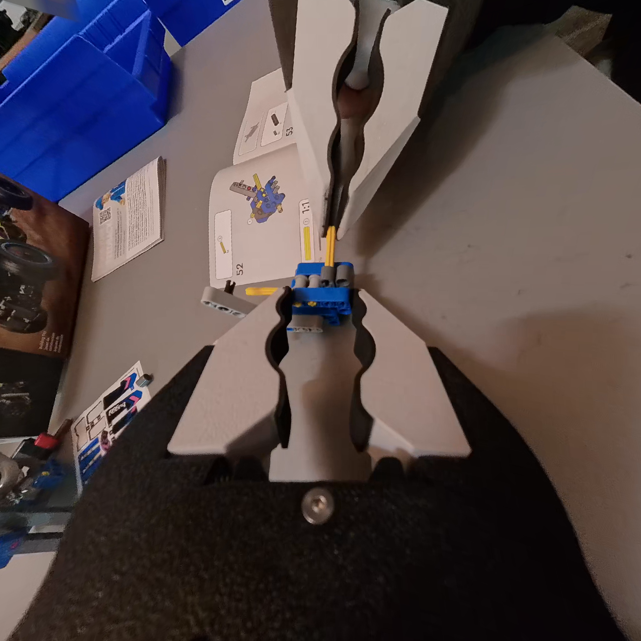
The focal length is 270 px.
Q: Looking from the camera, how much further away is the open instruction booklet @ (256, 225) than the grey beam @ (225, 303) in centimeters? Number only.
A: 7.0
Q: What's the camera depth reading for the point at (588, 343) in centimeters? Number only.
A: 11.4
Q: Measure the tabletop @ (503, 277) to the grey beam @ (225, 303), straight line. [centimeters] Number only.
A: 14.1
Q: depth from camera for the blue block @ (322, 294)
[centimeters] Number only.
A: 13.6
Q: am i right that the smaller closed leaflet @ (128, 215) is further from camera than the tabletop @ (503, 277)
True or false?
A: true
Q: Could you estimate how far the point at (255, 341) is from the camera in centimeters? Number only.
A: 9.7
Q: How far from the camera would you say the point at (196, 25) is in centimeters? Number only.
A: 48.5
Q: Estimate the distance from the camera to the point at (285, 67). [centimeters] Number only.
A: 11.8
